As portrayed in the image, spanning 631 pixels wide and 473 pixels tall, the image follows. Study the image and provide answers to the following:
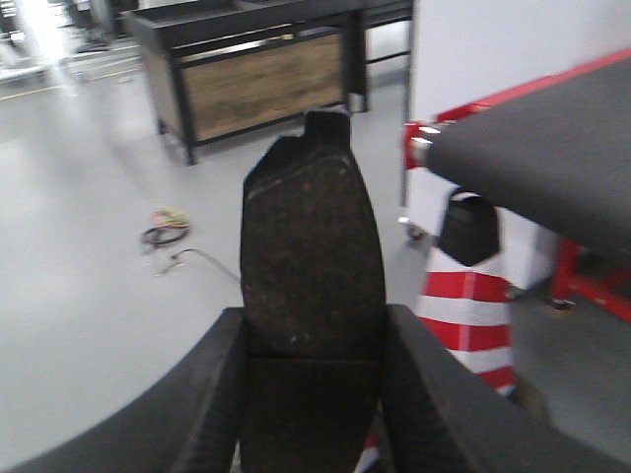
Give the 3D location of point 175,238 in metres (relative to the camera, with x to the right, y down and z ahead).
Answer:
(-0.633, 0.085, 2.211)

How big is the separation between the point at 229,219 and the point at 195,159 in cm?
80.7

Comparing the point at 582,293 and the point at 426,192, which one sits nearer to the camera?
the point at 582,293

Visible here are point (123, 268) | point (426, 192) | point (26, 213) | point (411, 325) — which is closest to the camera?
point (411, 325)

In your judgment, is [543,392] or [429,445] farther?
[543,392]

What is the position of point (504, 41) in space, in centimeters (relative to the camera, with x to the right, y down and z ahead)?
(49.8, -47.0, 128.8)

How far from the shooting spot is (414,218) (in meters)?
1.956

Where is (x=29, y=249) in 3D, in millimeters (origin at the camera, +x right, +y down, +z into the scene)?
(-1316, 137, 2264)

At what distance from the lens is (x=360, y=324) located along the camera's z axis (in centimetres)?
11.3

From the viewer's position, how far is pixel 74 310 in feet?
6.104

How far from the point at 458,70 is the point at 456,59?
0.032 m

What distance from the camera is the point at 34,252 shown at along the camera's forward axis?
7.360 ft

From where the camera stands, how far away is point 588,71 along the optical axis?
1065 mm

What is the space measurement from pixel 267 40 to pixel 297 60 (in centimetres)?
22.6

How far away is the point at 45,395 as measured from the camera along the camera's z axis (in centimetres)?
151.8

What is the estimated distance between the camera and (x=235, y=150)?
3.061m

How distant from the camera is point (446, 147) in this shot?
2.901ft

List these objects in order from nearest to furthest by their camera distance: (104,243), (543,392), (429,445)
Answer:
(429,445)
(543,392)
(104,243)

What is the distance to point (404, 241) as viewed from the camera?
6.742 ft

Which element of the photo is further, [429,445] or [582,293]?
[582,293]

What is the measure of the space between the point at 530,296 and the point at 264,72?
1.972 metres

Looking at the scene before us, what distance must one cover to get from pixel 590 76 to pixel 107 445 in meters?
1.198
